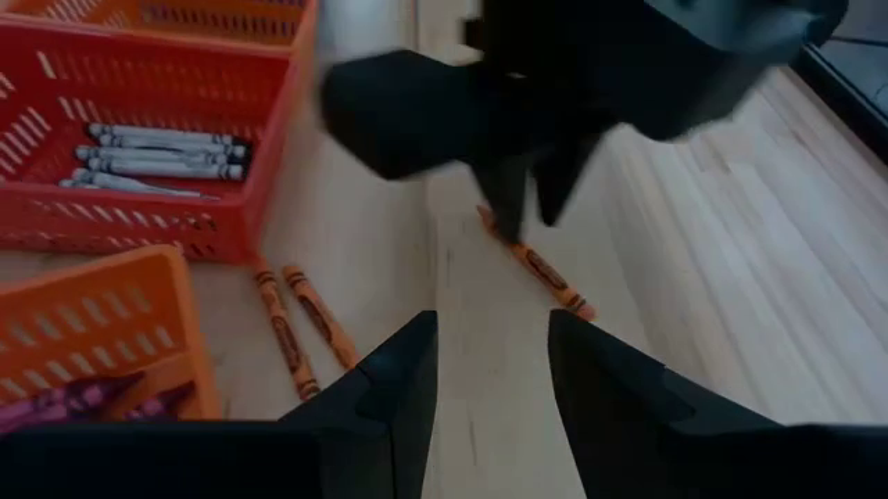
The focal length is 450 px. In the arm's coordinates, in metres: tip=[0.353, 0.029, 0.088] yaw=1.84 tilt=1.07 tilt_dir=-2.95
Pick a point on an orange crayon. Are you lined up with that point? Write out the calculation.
Orange crayon: at (297, 359)
Spot straight below the gripper: (436, 452)
Offset right in the image ≈ -0.062 m
Offset up in the image ≈ 0.033 m
Image right, in the arm's axes = (cos(yaw), sin(yaw)) = (cos(1.84), sin(1.84)) = (-0.266, 0.964)
Image up, in the arm's axes = (-sin(yaw), cos(yaw)) = (-0.964, -0.266)
Move = offset right · image right + offset up · image up = -0.062 · (-0.266, 0.964) + 0.033 · (-0.964, -0.266) = (-0.015, -0.069) m
Target = tip + move = (0.353, 0.029) + (-0.015, -0.069) = (0.338, -0.040) m
Length of the move = √((-0.015)² + (-0.069)²) = 0.071 m
Lined up (within 0.02 m)? 0.071 ≥ 0.02, so no
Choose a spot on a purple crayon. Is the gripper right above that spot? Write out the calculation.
Purple crayon: at (158, 406)
Spot straight below the gripper: (436, 452)
Offset right in the image ≈ -0.109 m
Offset up in the image ≈ 0.008 m
Image right, in the arm's axes = (cos(yaw), sin(yaw)) = (cos(1.84), sin(1.84)) = (-0.266, 0.964)
Image up, in the arm's axes = (-sin(yaw), cos(yaw)) = (-0.964, -0.266)
Move = offset right · image right + offset up · image up = -0.109 · (-0.266, 0.964) + 0.008 · (-0.964, -0.266) = (0.021, -0.107) m
Target = tip + move = (0.353, 0.029) + (0.021, -0.107) = (0.374, -0.078) m
Length of the move = √(0.021² + (-0.107)²) = 0.109 m
Lined up (within 0.02 m)? 0.109 ≥ 0.02, so no
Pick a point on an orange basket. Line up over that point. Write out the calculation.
Orange basket: at (100, 319)
Spot straight below the gripper: (436, 452)
Offset right in the image ≈ -0.129 m
Offset up in the image ≈ 0.029 m
Image right, in the arm's axes = (cos(yaw), sin(yaw)) = (cos(1.84), sin(1.84)) = (-0.266, 0.964)
Image up, in the arm's axes = (-sin(yaw), cos(yaw)) = (-0.964, -0.266)
Move = offset right · image right + offset up · image up = -0.129 · (-0.266, 0.964) + 0.029 · (-0.964, -0.266) = (0.006, -0.132) m
Target = tip + move = (0.353, 0.029) + (0.006, -0.132) = (0.359, -0.103) m
Length of the move = √(0.006² + (-0.132)²) = 0.132 m
Lined up before moving (within 0.02 m)? 0.132 ≥ 0.02, so no
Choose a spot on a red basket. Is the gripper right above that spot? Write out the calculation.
Red basket: at (85, 75)
Spot straight below the gripper: (436, 452)
Offset right in the image ≈ -0.203 m
Offset up in the image ≈ 0.173 m
Image right, in the arm's axes = (cos(yaw), sin(yaw)) = (cos(1.84), sin(1.84)) = (-0.266, 0.964)
Image up, in the arm's axes = (-sin(yaw), cos(yaw)) = (-0.964, -0.266)
Move = offset right · image right + offset up · image up = -0.203 · (-0.266, 0.964) + 0.173 · (-0.964, -0.266) = (-0.113, -0.242) m
Target = tip + move = (0.353, 0.029) + (-0.113, -0.242) = (0.240, -0.213) m
Length of the move = √((-0.113)² + (-0.242)²) = 0.267 m
Lined up (within 0.02 m)? 0.267 ≥ 0.02, so no
